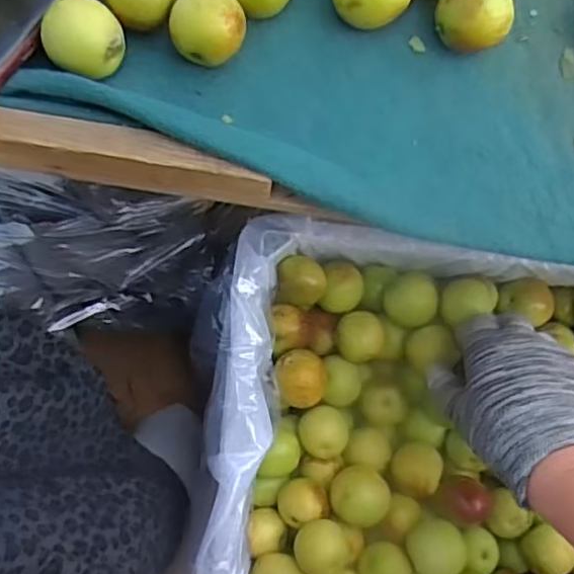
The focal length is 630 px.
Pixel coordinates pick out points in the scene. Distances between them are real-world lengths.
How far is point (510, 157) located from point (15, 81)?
24.3 centimetres

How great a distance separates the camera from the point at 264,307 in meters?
0.435

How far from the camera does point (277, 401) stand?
0.425 meters

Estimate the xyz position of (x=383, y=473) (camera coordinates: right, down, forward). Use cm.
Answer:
(6.9, 13.4, 45.1)

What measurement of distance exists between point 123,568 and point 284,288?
8.14 inches

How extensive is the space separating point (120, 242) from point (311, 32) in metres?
0.188

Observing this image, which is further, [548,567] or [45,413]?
[548,567]

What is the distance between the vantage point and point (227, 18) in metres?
0.296

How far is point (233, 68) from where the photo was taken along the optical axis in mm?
326

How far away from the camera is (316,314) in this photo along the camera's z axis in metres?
0.475

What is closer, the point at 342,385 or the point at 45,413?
the point at 45,413

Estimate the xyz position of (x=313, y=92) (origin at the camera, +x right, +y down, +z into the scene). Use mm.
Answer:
(13, -98, 323)

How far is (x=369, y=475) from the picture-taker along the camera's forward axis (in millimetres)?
427

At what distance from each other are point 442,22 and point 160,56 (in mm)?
141

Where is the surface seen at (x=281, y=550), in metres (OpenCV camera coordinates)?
(-0.003, 0.180, 0.429)

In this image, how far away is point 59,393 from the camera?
39.5 cm

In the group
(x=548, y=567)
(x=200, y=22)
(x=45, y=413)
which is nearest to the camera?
(x=200, y=22)

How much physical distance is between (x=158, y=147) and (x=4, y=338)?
0.191 m

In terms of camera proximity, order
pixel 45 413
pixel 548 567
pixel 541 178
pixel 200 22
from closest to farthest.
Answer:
pixel 200 22 < pixel 541 178 < pixel 45 413 < pixel 548 567

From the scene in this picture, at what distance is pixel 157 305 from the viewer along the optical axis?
19.37 inches

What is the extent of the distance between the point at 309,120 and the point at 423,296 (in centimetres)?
18.8

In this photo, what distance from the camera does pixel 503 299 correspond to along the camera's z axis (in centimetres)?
48.9

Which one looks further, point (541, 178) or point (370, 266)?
point (370, 266)
